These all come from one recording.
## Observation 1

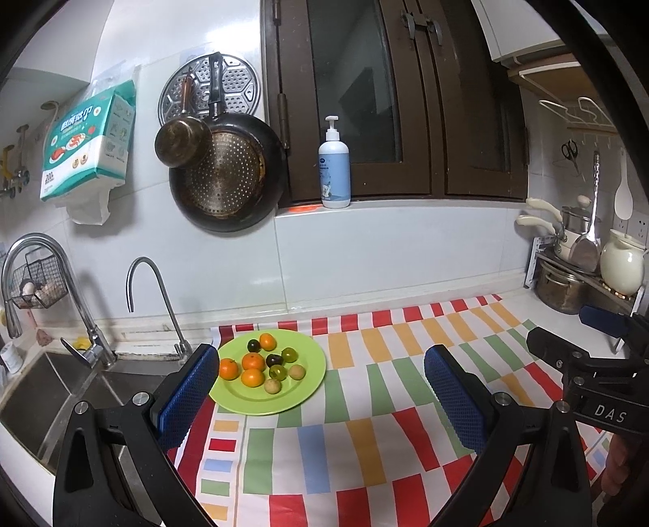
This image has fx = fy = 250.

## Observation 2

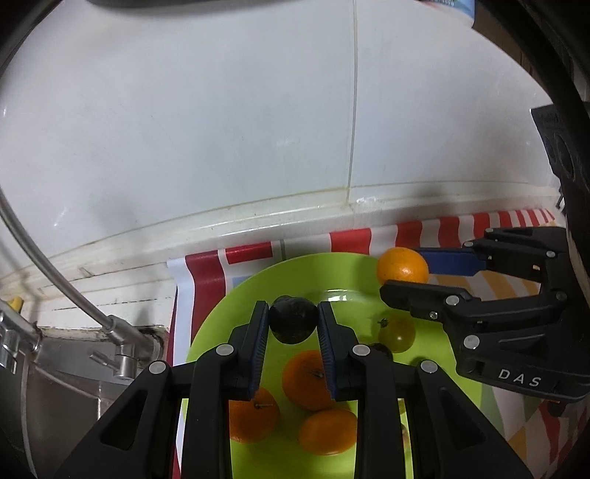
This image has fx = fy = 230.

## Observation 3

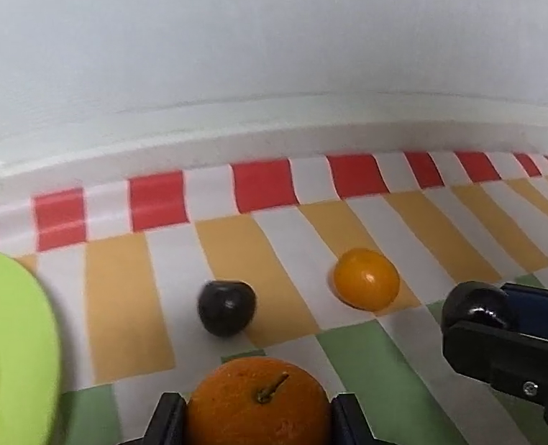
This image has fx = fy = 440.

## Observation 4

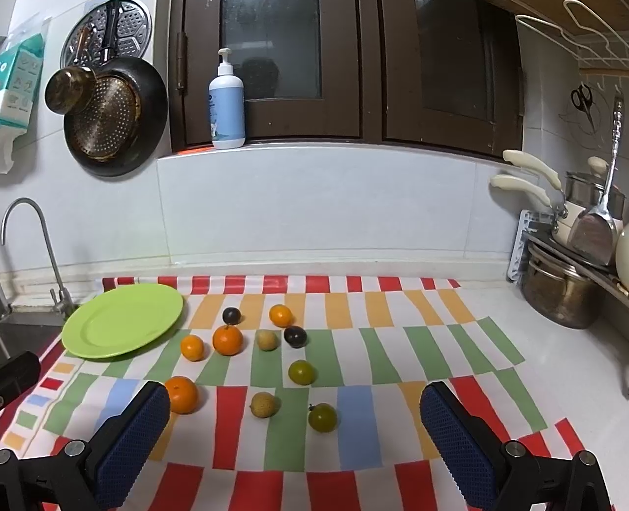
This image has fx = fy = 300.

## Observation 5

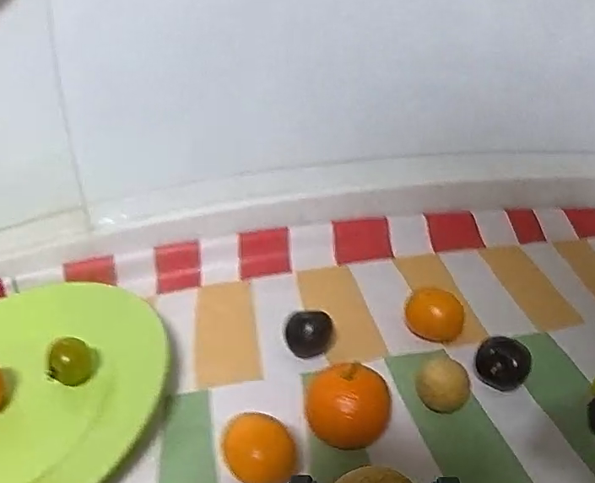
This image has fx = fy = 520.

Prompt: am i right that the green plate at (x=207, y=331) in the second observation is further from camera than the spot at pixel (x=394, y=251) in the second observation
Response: Yep

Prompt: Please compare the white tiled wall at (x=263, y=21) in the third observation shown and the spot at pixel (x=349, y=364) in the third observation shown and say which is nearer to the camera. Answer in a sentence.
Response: Looking at the white tiled wall at (x=263, y=21) in the third observation shown and the spot at pixel (x=349, y=364) in the third observation shown, what sits nearer the lens is the spot at pixel (x=349, y=364) in the third observation shown.

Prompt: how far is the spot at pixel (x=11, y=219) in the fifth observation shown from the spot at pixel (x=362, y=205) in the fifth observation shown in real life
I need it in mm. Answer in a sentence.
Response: The segment joining the spot at pixel (x=362, y=205) in the fifth observation shown and the spot at pixel (x=11, y=219) in the fifth observation shown has a length of 274 millimeters.

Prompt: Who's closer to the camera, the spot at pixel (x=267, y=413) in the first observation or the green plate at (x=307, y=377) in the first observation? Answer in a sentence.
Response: Of the spot at pixel (x=267, y=413) in the first observation and the green plate at (x=307, y=377) in the first observation, the camera is closer to the spot at pixel (x=267, y=413) in the first observation.

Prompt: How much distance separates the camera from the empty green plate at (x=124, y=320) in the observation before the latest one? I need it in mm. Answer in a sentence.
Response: The camera sees the empty green plate at (x=124, y=320) in the observation before the latest one at a depth of 418 millimeters.

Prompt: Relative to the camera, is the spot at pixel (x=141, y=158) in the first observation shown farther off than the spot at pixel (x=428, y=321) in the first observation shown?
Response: Nope

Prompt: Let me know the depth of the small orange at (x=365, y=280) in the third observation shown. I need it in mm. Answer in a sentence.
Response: The distance between the lens and the small orange at (x=365, y=280) in the third observation shown is 216 millimeters.

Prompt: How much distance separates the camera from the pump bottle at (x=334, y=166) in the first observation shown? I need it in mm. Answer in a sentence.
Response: The distance from the camera to the pump bottle at (x=334, y=166) in the first observation shown is 438 millimeters.

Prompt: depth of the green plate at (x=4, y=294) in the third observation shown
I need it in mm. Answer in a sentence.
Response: The green plate at (x=4, y=294) in the third observation shown appears at a camera distance of 193 millimeters.

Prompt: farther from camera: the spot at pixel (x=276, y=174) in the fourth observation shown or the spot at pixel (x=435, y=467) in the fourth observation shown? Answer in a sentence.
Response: Of the spot at pixel (x=276, y=174) in the fourth observation shown and the spot at pixel (x=435, y=467) in the fourth observation shown, the one farther from the camera is the spot at pixel (x=276, y=174) in the fourth observation shown.

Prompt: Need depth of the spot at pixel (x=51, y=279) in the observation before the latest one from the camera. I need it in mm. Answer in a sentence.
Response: The distance between the lens and the spot at pixel (x=51, y=279) in the observation before the latest one is 502 millimeters.

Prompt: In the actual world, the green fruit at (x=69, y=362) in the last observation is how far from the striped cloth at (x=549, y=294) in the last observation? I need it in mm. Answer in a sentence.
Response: Measured in 3D, the distance from the green fruit at (x=69, y=362) in the last observation to the striped cloth at (x=549, y=294) in the last observation is 311 millimeters.

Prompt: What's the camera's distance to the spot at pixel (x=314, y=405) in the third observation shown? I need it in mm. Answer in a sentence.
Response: The range from the camera to the spot at pixel (x=314, y=405) in the third observation shown is 101 millimeters.

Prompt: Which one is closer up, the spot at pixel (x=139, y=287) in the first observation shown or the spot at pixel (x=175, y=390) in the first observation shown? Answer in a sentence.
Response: Measured from the camera, the closer of the spot at pixel (x=139, y=287) in the first observation shown and the spot at pixel (x=175, y=390) in the first observation shown is the spot at pixel (x=175, y=390) in the first observation shown.

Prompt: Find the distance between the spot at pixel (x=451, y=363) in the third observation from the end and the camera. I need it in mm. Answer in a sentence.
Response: The estimated depth of the spot at pixel (x=451, y=363) in the third observation from the end from the camera is 141 millimeters.

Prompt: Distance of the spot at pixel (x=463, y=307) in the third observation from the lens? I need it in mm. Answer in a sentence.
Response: Seen from the camera, the spot at pixel (x=463, y=307) in the third observation lies at a depth of 144 millimeters.

